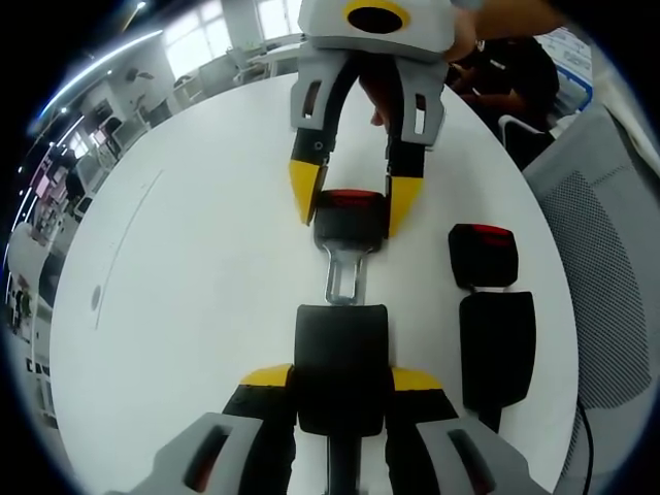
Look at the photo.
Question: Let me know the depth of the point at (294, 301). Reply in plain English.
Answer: It's about 145 mm away.

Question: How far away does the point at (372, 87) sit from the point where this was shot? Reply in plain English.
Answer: Its depth is about 124 mm.

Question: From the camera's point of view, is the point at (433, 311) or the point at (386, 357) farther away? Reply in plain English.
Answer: The point at (433, 311) is further away.

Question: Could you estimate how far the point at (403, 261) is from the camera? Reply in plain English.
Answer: Close to 152 mm.

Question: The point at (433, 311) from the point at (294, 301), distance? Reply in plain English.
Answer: That's roughly 95 mm.

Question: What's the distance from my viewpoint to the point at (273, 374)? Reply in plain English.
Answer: Its depth is about 90 mm.

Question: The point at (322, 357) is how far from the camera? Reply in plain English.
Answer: Roughly 99 mm from the viewpoint.

